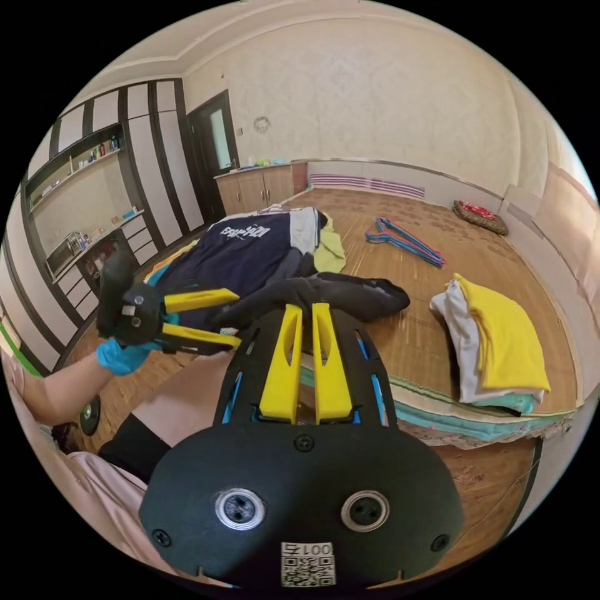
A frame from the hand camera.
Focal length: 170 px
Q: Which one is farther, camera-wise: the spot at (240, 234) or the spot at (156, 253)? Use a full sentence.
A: Between the spot at (240, 234) and the spot at (156, 253), the greater distance from the camera belongs to the spot at (156, 253).
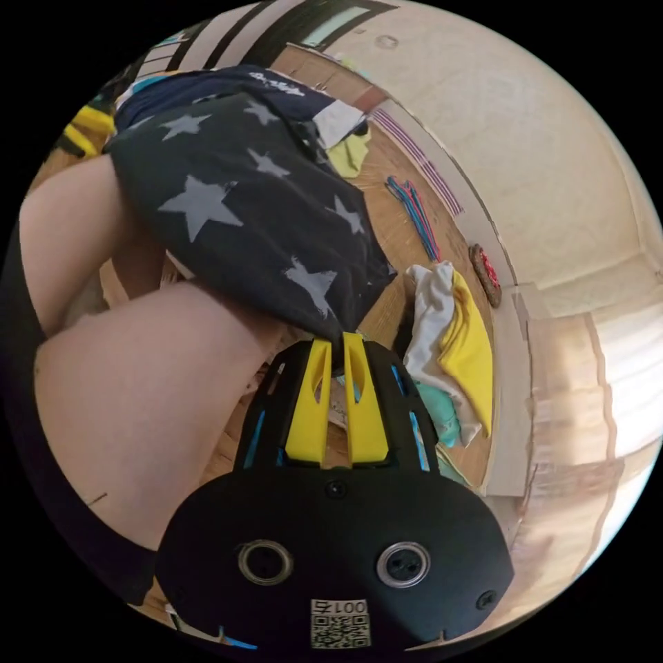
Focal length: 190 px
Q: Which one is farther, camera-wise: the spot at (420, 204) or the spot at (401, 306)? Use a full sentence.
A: Between the spot at (420, 204) and the spot at (401, 306), the greater distance from the camera belongs to the spot at (420, 204).
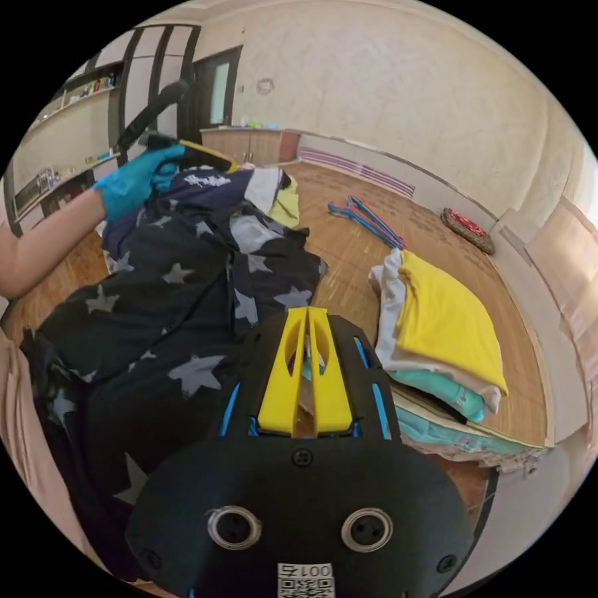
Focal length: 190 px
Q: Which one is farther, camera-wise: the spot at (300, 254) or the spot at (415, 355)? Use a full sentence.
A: Between the spot at (300, 254) and the spot at (415, 355), the greater distance from the camera belongs to the spot at (300, 254).
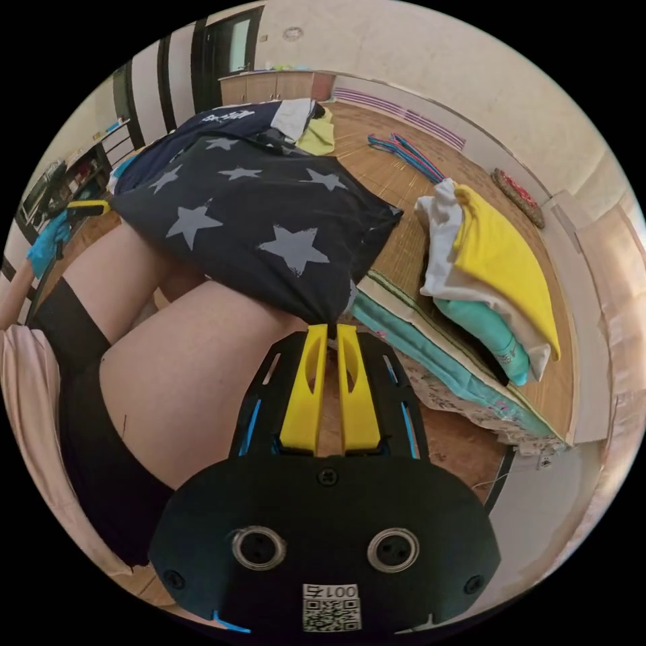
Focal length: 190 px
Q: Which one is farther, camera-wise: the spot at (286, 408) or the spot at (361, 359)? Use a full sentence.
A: Between the spot at (286, 408) and the spot at (361, 359), the greater distance from the camera belongs to the spot at (361, 359).
